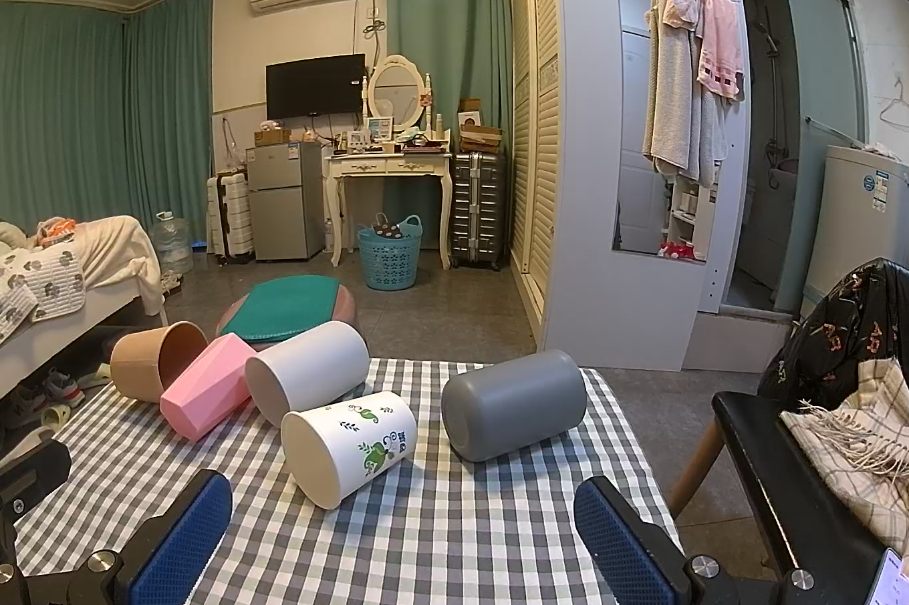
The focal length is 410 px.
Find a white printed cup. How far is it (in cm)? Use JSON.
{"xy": [339, 445], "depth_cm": 24.8}
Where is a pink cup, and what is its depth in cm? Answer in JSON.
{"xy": [210, 387], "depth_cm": 33.2}
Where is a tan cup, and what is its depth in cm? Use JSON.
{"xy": [146, 360], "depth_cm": 33.4}
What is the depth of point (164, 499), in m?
0.27
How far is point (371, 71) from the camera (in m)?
2.29
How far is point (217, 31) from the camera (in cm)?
222.5
